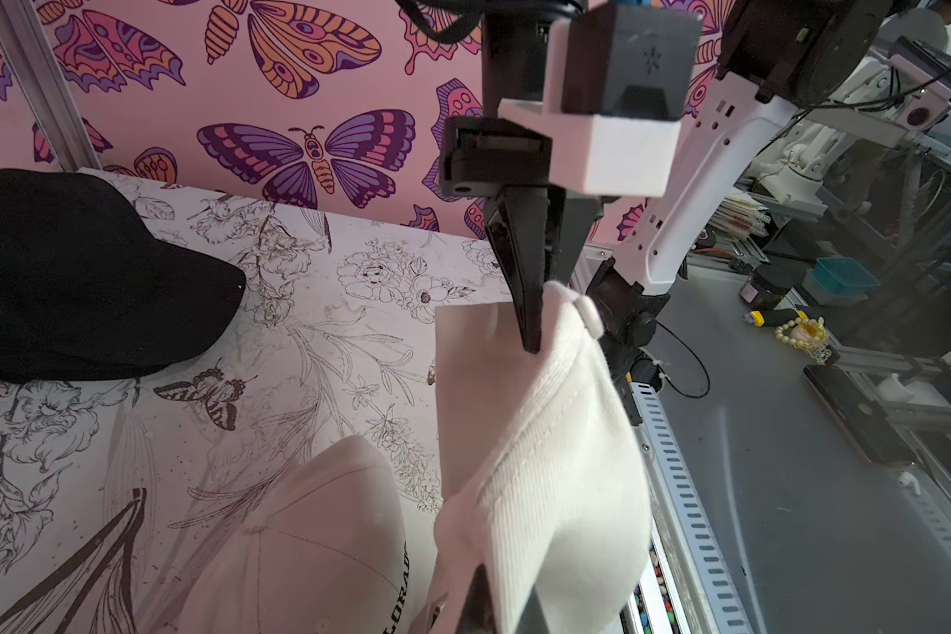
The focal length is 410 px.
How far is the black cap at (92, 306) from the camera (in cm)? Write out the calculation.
Physical size ≈ 18.4 cm
Edges: (92, 176), (92, 379)
Size in the image = 379 - 176 = 203 px
Distance from the camera = focal length × physical size / size in the image = 410 × 18.4 / 203 = 37.2 cm
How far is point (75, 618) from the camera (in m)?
0.290
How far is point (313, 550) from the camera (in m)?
0.262
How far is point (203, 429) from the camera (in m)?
0.396
